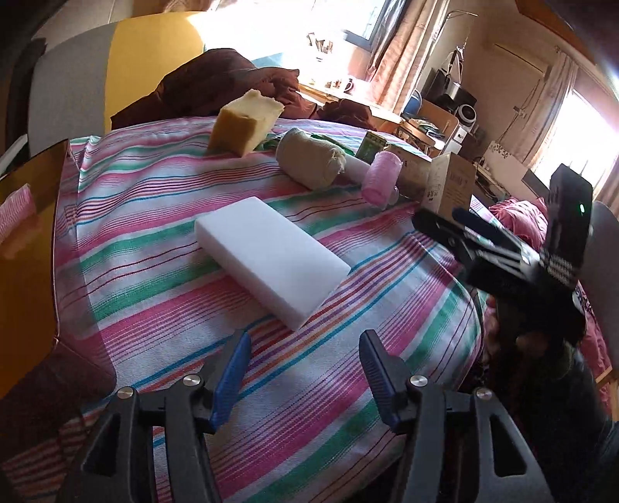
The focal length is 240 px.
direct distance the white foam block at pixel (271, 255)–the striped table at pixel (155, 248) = 0.09 meters
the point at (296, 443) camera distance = 0.10 meters
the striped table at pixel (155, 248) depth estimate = 0.15 meters
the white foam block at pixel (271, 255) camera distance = 0.15 meters
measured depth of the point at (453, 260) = 0.24 meters
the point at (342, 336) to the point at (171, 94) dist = 0.53 meters
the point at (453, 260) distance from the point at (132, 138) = 0.47 meters
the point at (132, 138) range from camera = 0.25 meters
